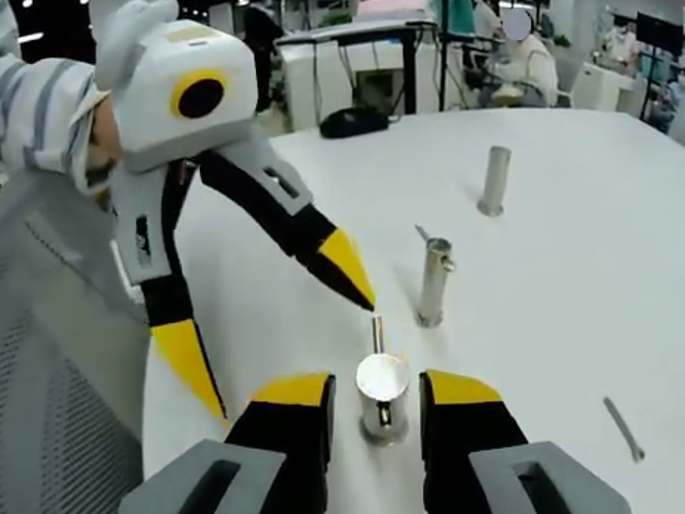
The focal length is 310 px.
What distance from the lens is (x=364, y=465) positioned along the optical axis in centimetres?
13.4

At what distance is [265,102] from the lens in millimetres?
3189

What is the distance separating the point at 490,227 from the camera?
0.261 meters

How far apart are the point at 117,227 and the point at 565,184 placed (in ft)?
1.414

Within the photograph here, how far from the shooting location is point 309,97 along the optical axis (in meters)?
1.886

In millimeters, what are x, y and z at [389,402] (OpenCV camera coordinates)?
(15, 50, 100)

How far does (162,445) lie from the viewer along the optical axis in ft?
0.466

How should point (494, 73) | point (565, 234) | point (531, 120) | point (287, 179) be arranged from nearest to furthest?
point (287, 179)
point (565, 234)
point (531, 120)
point (494, 73)

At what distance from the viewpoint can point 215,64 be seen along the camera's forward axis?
0.107 meters

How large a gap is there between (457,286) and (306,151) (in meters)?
0.301

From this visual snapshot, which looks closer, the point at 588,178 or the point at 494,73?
the point at 588,178

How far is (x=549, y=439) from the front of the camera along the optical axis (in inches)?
4.81

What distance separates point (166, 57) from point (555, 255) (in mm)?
298

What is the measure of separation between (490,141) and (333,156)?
23.6 cm

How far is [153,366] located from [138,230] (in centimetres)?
11.4

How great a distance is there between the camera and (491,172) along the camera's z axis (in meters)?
0.251

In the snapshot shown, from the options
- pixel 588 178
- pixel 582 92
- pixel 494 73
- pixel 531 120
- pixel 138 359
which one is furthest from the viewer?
pixel 582 92

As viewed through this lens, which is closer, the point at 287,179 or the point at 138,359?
the point at 287,179

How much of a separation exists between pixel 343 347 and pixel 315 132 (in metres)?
0.390

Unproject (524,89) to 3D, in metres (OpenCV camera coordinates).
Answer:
(1.180, -1.088, 1.589)

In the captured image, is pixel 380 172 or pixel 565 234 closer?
pixel 565 234

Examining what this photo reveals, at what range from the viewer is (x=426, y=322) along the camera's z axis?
192 mm

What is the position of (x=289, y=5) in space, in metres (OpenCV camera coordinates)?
(-1.014, -4.218, 4.011)
